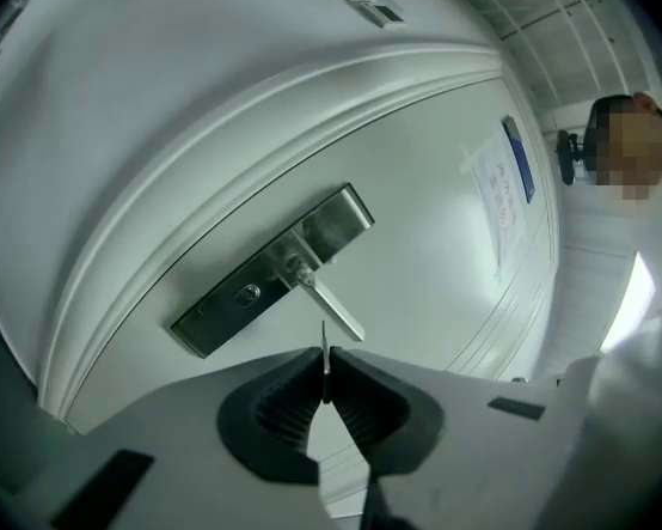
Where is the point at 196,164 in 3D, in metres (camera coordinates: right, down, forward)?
(-0.159, -0.120, 0.165)

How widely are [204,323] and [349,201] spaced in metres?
0.27

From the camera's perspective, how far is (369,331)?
12.01 inches

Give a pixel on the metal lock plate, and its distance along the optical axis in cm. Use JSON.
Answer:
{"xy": [276, 265], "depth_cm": 22.5}

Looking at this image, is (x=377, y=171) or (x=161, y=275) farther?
(x=377, y=171)

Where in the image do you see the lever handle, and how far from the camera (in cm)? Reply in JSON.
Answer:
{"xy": [330, 304], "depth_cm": 19.8}

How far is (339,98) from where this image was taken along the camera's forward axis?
8.02 inches

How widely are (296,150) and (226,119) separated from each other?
98mm

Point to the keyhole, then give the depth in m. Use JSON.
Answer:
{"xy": [249, 294], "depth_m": 0.221}

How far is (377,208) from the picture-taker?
10.45 inches

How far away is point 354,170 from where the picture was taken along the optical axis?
244mm

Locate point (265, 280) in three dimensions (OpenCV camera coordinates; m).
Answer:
(-0.084, 0.020, 0.225)

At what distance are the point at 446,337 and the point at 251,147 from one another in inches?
20.77

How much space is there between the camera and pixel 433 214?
0.30 metres

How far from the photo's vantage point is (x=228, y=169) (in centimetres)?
18.5

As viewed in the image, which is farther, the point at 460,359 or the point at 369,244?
the point at 460,359

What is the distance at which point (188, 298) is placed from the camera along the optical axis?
205 mm

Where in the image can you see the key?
(325, 361)

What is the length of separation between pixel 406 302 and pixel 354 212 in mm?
191

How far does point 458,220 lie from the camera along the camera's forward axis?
32.2cm

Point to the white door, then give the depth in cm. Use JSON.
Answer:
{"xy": [414, 184], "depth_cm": 27.8}
